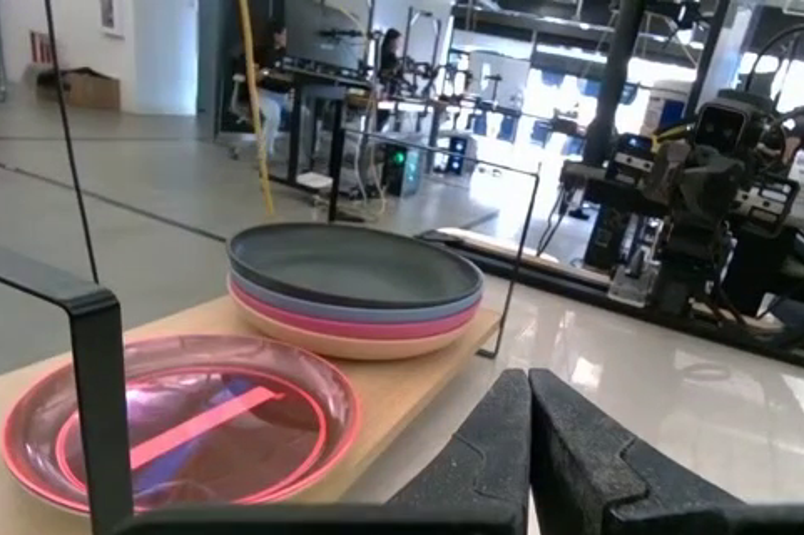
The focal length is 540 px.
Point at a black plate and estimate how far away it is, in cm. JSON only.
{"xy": [348, 266], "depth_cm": 51.2}
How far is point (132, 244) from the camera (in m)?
2.763
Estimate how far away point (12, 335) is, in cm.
186.3
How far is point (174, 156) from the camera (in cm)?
454.1
